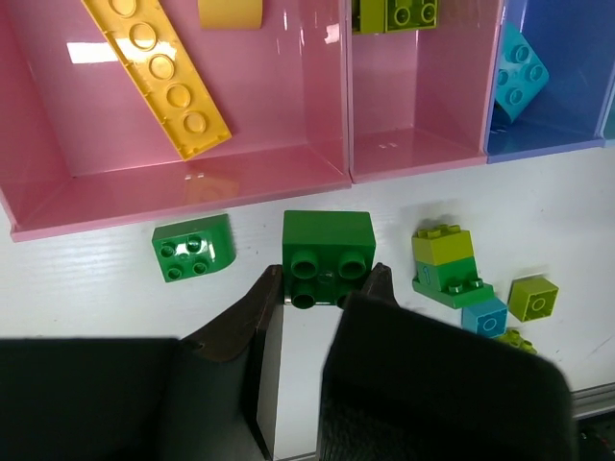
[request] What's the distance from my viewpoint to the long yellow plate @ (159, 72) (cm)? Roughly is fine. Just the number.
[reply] 20
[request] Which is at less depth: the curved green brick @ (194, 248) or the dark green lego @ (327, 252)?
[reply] dark green lego
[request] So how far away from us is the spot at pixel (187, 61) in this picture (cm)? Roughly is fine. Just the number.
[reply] 20
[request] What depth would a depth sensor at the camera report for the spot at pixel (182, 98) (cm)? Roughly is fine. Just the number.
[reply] 20
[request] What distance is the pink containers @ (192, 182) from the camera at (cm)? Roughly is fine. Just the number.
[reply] 19
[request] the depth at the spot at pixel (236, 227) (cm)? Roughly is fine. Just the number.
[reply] 26
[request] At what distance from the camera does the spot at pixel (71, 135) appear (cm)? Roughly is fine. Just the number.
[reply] 21
